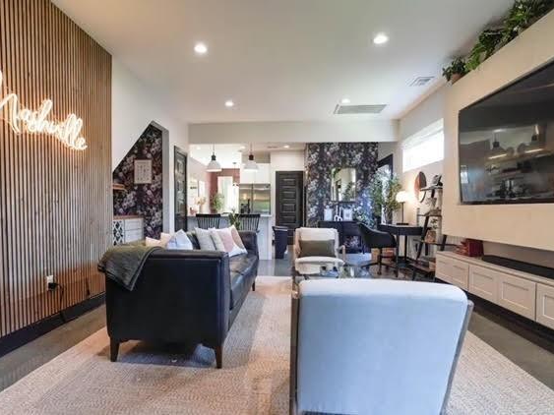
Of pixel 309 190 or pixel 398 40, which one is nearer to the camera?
pixel 398 40

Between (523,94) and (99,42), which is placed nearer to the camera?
(523,94)

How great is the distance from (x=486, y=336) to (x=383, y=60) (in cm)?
339

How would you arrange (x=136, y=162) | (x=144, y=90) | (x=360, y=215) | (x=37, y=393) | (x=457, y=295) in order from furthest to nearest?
1. (x=360, y=215)
2. (x=136, y=162)
3. (x=144, y=90)
4. (x=37, y=393)
5. (x=457, y=295)

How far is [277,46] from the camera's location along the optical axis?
3.67 metres

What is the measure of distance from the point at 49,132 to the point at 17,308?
1587 mm

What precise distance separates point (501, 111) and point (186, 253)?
11.1 feet

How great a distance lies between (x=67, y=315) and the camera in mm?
3144

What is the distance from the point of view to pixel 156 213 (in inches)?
234

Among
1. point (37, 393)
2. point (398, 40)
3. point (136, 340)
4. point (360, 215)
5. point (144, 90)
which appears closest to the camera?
point (37, 393)

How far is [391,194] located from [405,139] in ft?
3.89

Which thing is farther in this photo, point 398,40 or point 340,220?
point 340,220

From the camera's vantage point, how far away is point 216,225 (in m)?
6.74

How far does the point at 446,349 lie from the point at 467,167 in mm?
3019

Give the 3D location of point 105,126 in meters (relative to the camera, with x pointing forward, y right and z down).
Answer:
(3.86, -2.14, -1.01)

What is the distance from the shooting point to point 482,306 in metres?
3.59

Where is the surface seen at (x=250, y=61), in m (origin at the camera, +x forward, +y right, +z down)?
(4.05, -0.35, -1.92)

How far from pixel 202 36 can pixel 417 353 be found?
3626 millimetres

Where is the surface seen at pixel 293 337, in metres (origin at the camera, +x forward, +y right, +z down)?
(1.43, 0.08, 0.61)

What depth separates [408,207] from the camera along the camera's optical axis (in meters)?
6.41

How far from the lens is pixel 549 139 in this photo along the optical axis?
258 centimetres

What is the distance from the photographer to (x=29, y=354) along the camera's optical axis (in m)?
2.45

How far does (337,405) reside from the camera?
1494 millimetres
